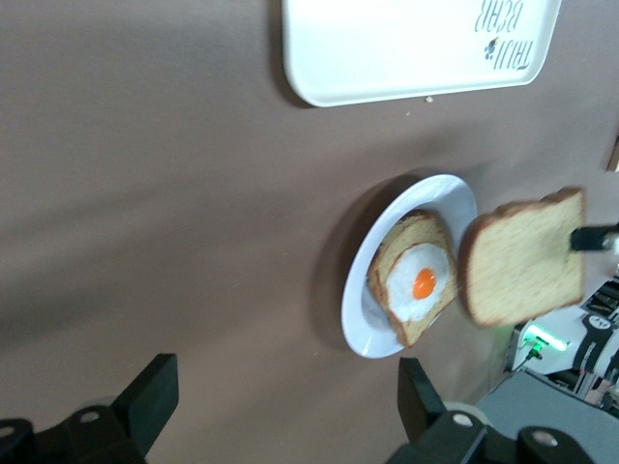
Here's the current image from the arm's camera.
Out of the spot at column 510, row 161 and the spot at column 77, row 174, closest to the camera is the spot at column 77, row 174.
